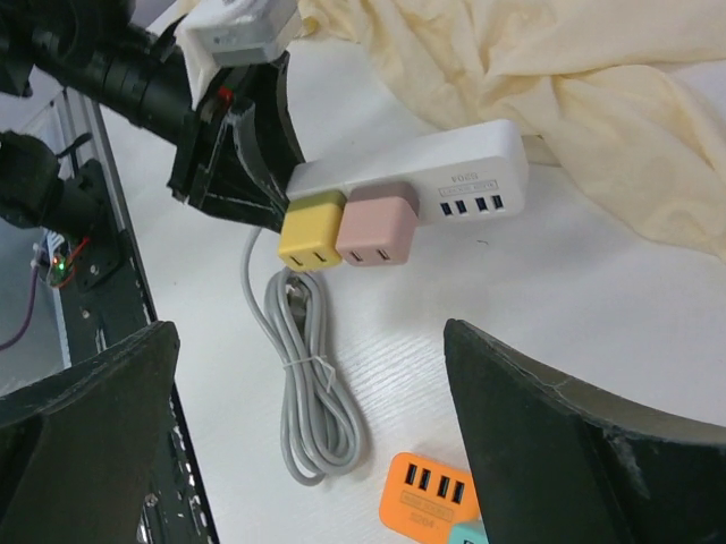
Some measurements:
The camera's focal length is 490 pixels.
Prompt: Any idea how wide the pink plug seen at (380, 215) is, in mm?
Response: 45

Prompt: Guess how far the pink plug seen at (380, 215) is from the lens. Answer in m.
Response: 0.28

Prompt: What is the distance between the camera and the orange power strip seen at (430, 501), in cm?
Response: 30

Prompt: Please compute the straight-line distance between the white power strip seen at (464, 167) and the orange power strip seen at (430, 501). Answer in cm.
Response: 20

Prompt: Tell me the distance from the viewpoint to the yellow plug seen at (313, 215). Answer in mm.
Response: 312

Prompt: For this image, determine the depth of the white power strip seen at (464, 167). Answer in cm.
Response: 27

